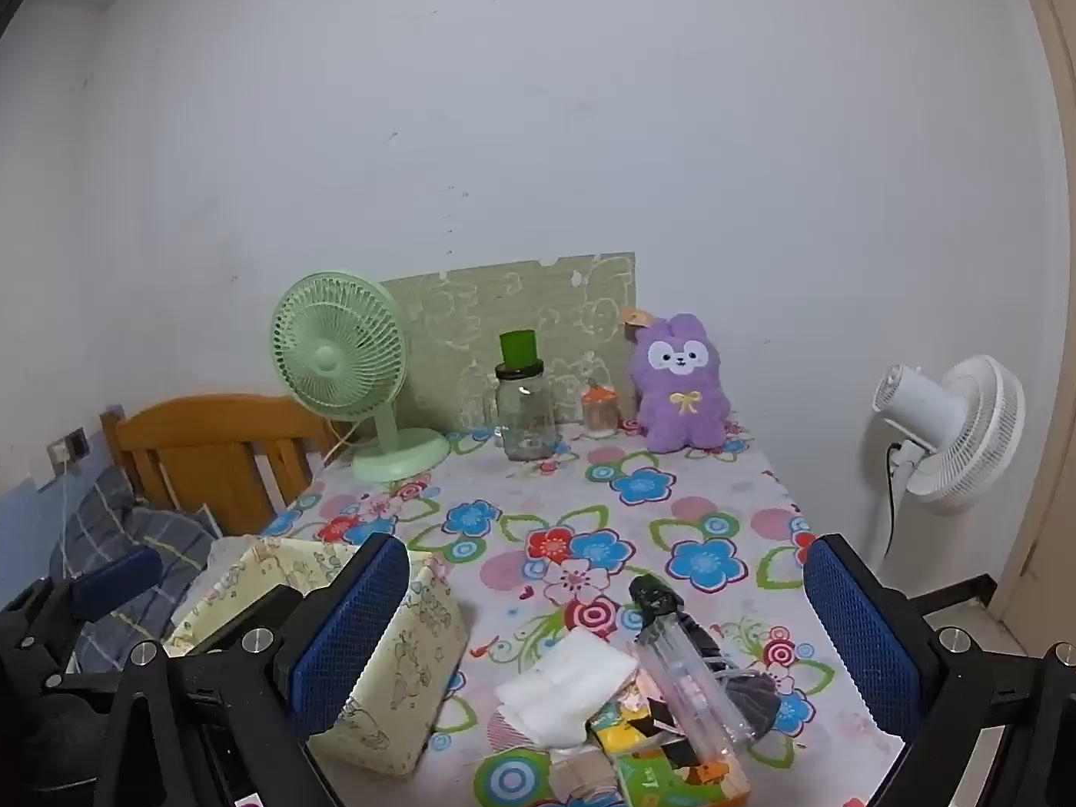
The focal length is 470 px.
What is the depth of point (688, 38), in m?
0.601
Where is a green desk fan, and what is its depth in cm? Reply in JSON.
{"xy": [339, 331], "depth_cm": 53.9}
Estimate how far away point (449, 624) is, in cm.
33.0
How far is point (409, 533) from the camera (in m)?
0.525
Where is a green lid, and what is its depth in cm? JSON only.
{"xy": [518, 345], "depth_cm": 65.2}
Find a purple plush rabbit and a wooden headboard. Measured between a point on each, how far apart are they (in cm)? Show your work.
Purple plush rabbit: at (676, 366), depth: about 68.7 cm
Wooden headboard: at (207, 443), depth: about 79.4 cm
Gap across the image: about 102.5 cm
Depth gap = 79.4 - 68.7 = 10.7 cm
Total distance = sqrt(gap across the image^2 + depth gap^2) = sqrt(102.5^2 + 10.7^2) = 103.1 cm
